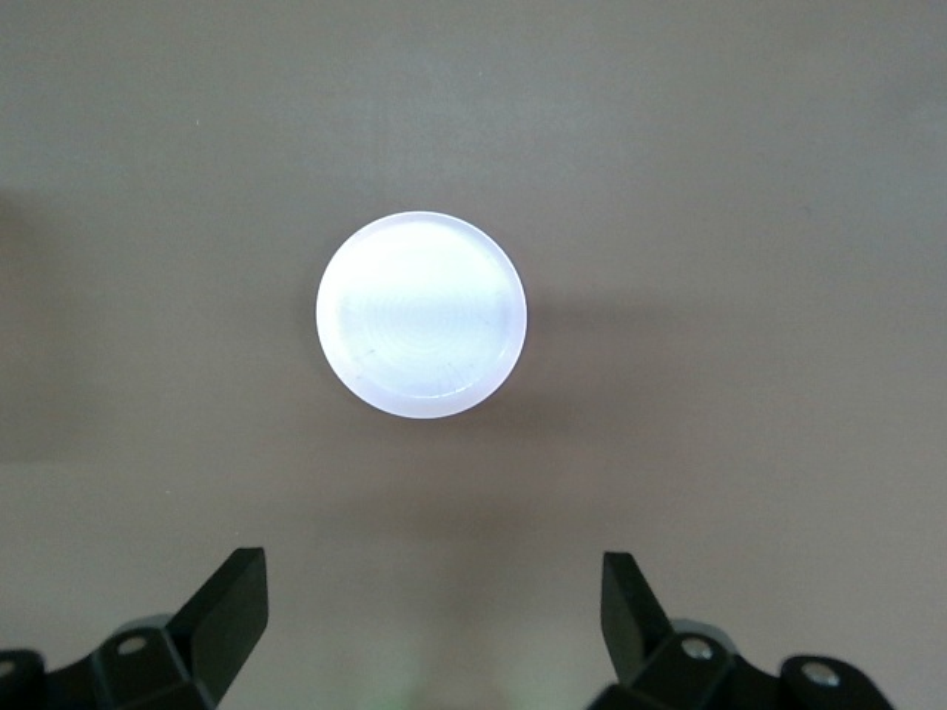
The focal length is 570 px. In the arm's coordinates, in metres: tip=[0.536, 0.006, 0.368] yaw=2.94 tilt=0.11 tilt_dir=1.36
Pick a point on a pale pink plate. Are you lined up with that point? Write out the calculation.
Pale pink plate: pixel (422, 312)
Going straight down, the gripper lands at: (461, 333)
Offset right in the picture ≈ -0.034 m
Offset up in the picture ≈ 0.018 m
Picture right, in the arm's axes = (cos(yaw), sin(yaw)) = (cos(2.94), sin(2.94)) = (-0.980, 0.200)
Picture up, in the arm's axes = (-sin(yaw), cos(yaw)) = (-0.200, -0.980)
Move = offset right · picture right + offset up · picture up = -0.034 · (-0.980, 0.200) + 0.018 · (-0.200, -0.980) = (0.030, -0.024) m
Goal = tip + move = (0.536, 0.006) + (0.030, -0.024) = (0.566, -0.018) m
Length of the move = √(0.030² + (-0.024)²) = 0.038 m
Lined up (within 0.02 m)? 0.038 ≥ 0.02, so no
